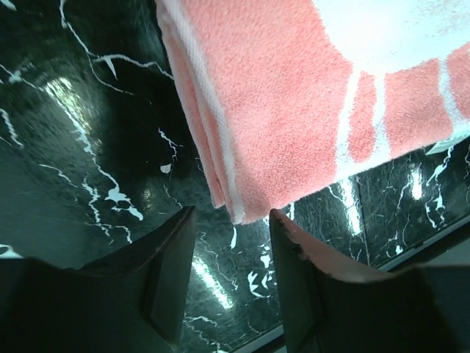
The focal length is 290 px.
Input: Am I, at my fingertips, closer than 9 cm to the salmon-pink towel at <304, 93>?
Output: yes
